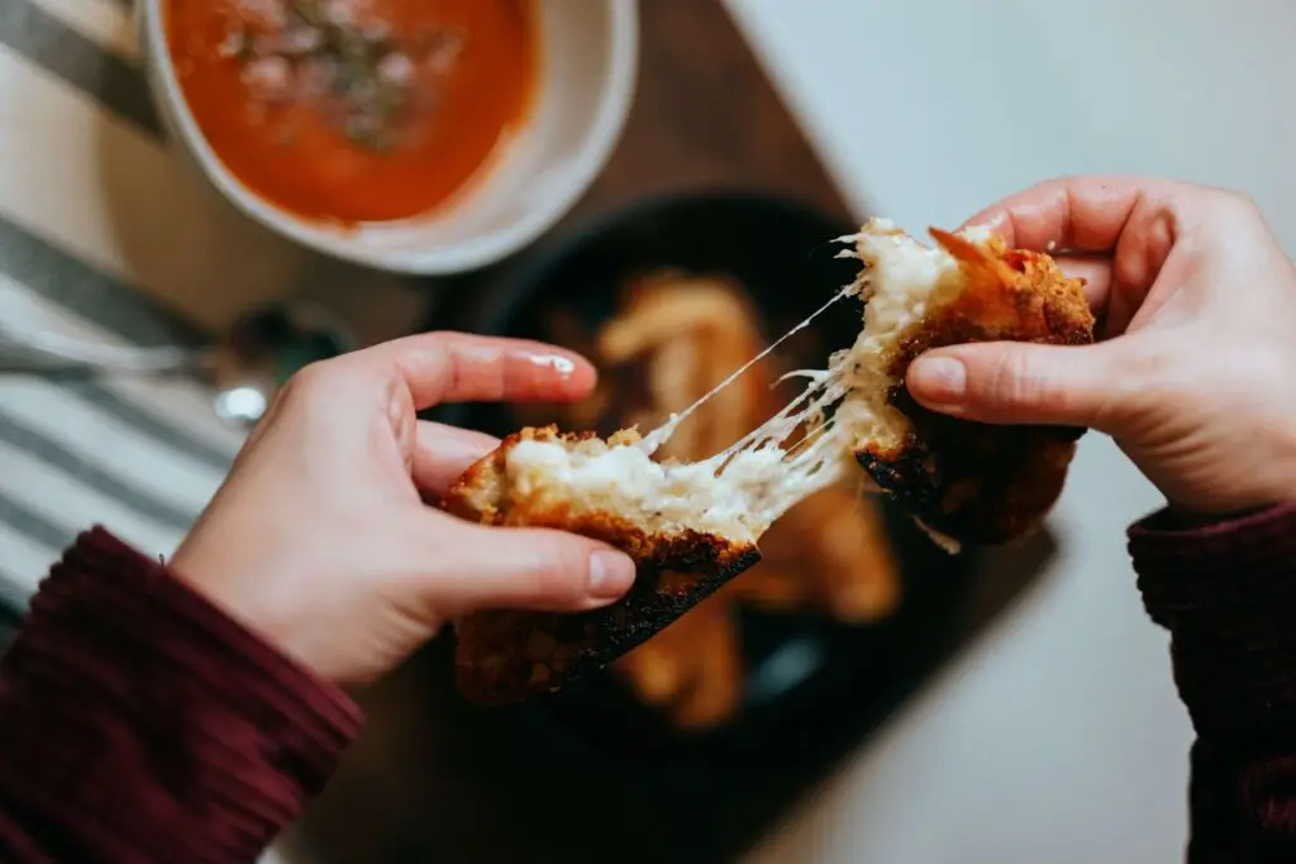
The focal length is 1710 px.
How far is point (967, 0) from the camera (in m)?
0.71
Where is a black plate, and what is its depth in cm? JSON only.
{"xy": [780, 648], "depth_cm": 67.0}
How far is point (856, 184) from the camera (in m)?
0.69
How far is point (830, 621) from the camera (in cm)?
66.1
